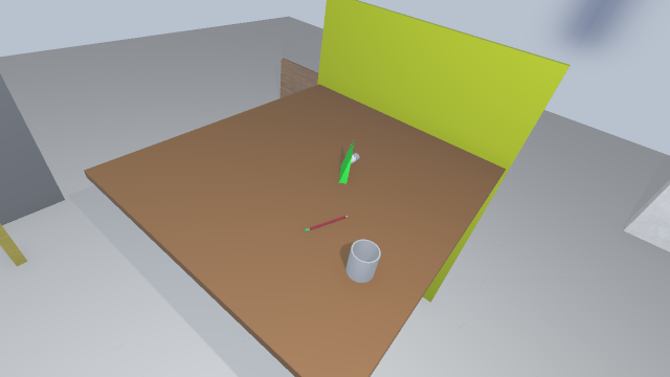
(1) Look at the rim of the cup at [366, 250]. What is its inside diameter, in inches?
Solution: 2.4
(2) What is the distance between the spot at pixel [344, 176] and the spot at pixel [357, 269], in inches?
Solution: 14.4
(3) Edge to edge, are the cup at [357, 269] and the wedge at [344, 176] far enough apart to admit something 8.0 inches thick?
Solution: yep
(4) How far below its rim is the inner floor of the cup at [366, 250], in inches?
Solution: 2.8
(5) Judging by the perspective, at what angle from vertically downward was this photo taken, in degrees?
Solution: 51
